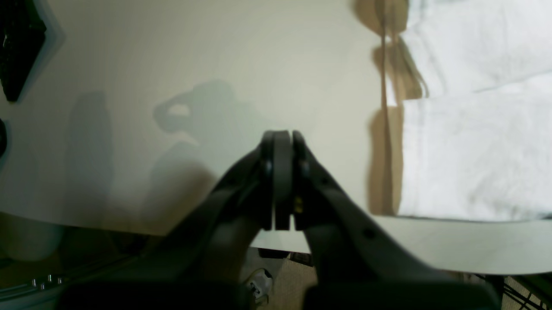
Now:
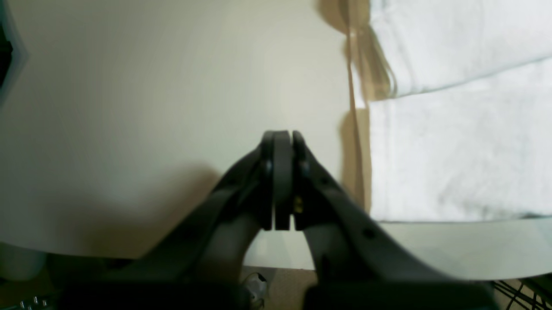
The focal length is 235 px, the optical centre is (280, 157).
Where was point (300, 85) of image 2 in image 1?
[333, 82]
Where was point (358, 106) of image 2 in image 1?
[390, 105]
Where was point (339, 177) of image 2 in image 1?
[366, 172]
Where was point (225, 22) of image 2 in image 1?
[261, 19]
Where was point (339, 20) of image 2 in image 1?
[374, 21]
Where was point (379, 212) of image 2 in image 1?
[408, 208]
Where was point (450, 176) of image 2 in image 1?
[479, 175]
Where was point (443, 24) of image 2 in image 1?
[478, 29]
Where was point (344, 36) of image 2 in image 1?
[379, 37]
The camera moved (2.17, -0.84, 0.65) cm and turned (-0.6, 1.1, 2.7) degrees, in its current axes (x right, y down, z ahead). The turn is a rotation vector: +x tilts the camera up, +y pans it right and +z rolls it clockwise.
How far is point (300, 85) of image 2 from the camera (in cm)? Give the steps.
Match in image 1: (333, 82)
Lens distortion: small
Corrected for the turn = (333, 82) rotated by (0.6, -1.1, -2.7) degrees = (325, 77)
Parallax in x = 325 - 300 = 25 px
Pixels from centre = 325 - 280 = 45 px
Depth = (focal length · move right - pixels from centre · move ahead) / parallax = (235 · 2.17 - 45 · 0.65) / 25 = (509.95 - 29.25) / 25 = 480.7 / 25 = 19.2 cm
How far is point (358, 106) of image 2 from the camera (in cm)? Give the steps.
Match in image 1: (390, 105)
Lens distortion: small
Corrected for the turn = (390, 105) rotated by (0.6, -1.1, -2.7) degrees = (382, 98)
Parallax in x = 382 - 358 = 24 px
Pixels from centre = 382 - 280 = 102 px
Depth = (focal length · move right - pixels from centre · move ahead) / parallax = (235 · 2.17 - 102 · 0.65) / 24 = (509.95 - 66.3) / 24 = 443.65 / 24 = 18.5 cm
